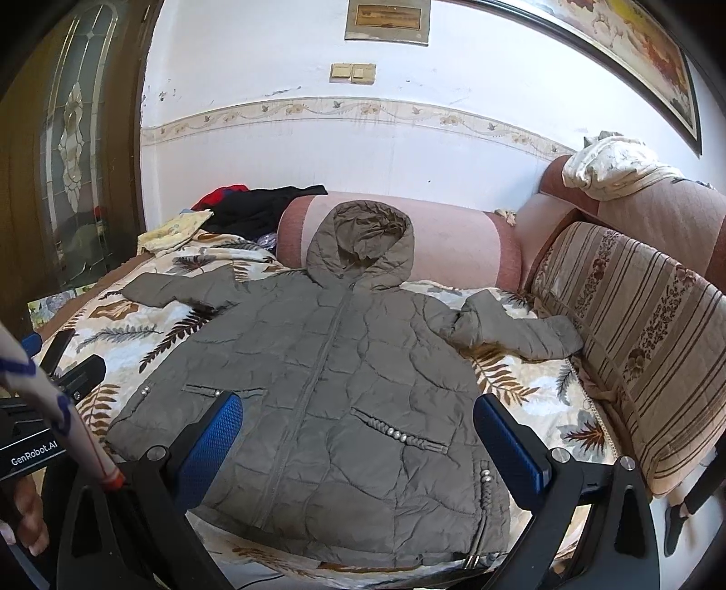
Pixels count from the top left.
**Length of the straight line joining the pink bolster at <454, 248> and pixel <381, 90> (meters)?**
approximately 0.686 m

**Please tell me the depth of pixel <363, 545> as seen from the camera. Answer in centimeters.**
approximately 21.3 cm

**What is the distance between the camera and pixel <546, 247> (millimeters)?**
approximately 748 mm

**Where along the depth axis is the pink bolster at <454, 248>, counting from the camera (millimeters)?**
approximately 816 mm

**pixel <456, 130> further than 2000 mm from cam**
no

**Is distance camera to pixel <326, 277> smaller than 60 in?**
yes

